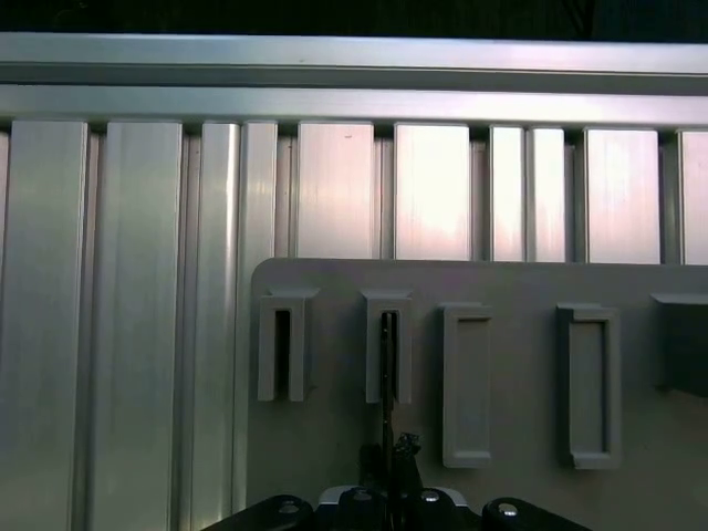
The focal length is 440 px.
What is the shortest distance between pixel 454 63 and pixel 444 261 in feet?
0.271

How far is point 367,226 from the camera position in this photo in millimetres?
178

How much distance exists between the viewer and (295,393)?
0.485 feet

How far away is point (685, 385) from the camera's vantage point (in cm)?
15.8

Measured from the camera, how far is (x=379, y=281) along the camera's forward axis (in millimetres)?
171

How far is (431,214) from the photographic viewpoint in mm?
178

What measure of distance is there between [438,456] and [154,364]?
0.117 metres

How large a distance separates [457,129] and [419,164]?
2.1cm

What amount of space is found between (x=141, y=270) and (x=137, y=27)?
103.9 centimetres

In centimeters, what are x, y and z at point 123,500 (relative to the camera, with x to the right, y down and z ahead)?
(-9.1, 9.1, 17.2)

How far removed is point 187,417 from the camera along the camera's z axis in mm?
174

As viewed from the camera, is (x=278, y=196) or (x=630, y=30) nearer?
(x=278, y=196)

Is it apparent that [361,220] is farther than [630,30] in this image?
No

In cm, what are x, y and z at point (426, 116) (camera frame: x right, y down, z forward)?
(3.0, -6.4, 18.0)

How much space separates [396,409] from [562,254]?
0.092 meters

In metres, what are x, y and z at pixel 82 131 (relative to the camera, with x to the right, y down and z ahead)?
(-0.111, -0.058, 0.178)

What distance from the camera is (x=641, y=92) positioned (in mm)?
182

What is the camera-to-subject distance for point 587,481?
0.552 feet

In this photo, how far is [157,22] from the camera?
3.178 ft

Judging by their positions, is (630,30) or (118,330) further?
(630,30)

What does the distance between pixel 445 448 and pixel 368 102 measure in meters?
0.138
